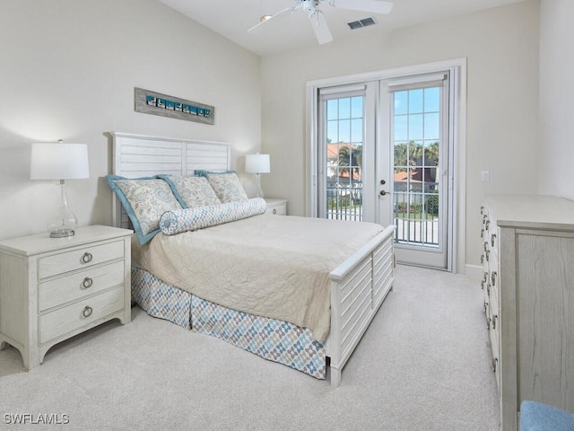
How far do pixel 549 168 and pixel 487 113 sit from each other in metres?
0.98

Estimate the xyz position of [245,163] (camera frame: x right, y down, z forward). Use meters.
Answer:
(-0.56, -0.69, 4.54)

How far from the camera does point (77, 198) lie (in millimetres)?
2764

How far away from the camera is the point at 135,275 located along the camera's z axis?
2.82 m

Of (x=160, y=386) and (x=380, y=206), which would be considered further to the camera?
(x=380, y=206)

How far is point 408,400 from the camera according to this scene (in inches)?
68.3

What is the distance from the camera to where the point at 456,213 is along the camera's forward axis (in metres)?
3.79

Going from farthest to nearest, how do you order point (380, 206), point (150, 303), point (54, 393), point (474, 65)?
point (380, 206)
point (474, 65)
point (150, 303)
point (54, 393)

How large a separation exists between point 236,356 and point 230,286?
44cm

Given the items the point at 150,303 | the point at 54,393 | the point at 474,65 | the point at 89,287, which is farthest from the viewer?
the point at 474,65

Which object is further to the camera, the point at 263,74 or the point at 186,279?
the point at 263,74

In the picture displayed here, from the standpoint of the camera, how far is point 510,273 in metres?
1.38

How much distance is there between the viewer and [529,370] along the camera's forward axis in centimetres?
139

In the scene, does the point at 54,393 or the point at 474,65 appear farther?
the point at 474,65

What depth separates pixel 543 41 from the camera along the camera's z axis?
310 cm

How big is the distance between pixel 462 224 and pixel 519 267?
2.61 metres

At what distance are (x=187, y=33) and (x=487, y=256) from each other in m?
3.59

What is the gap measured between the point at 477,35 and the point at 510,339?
11.1 feet

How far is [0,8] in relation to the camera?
2.25 meters

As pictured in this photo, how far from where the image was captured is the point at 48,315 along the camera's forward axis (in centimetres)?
209

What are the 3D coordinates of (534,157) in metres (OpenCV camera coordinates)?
(2.48, -0.58, 3.38)

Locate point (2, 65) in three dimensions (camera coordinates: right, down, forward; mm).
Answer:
(-1916, -1005, 2279)

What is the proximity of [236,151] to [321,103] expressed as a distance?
1.30 metres
